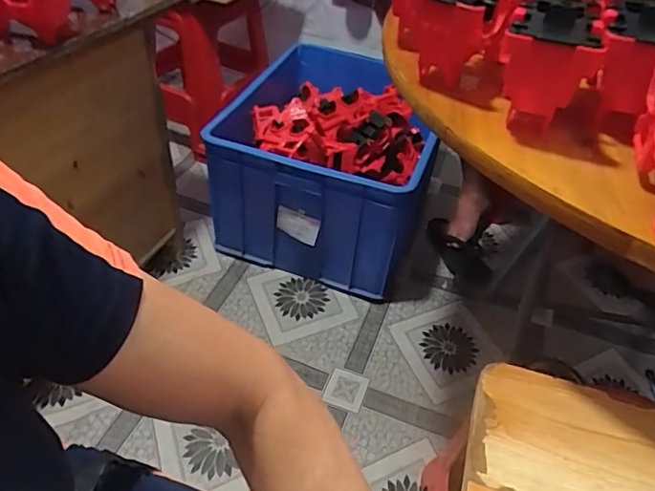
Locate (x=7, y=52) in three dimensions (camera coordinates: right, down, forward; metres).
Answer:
(-0.475, -0.287, 0.799)

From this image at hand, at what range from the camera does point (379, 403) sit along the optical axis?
111.9 cm

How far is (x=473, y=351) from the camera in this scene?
1.219 meters

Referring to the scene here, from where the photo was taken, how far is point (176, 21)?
1.513 meters

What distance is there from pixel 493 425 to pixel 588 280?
114.0cm

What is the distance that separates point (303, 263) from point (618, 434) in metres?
0.902

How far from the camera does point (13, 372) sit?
233mm

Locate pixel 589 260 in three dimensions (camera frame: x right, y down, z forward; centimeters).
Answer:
(68.8, 3.9, 141.3)

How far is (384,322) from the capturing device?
4.170 ft

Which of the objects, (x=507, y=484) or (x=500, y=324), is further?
(x=500, y=324)

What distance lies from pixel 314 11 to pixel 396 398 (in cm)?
130.9

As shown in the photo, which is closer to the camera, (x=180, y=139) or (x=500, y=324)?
(x=500, y=324)

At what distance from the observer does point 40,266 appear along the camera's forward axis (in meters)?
0.231

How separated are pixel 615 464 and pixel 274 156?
2.908 feet

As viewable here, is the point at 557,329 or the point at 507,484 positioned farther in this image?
the point at 557,329

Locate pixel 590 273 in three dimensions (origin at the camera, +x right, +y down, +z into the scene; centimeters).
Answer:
(70.6, 7.6, 144.4)

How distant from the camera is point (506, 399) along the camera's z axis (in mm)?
496

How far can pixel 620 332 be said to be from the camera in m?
1.350

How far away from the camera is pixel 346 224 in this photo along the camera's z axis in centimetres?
120.1

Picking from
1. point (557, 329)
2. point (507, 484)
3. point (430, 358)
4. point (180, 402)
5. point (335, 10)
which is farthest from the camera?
point (335, 10)

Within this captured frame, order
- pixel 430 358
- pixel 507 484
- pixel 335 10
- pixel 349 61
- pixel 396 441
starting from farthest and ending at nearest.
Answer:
1. pixel 335 10
2. pixel 349 61
3. pixel 430 358
4. pixel 396 441
5. pixel 507 484

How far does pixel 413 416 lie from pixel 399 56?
0.744 m

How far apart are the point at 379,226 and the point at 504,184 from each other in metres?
0.706
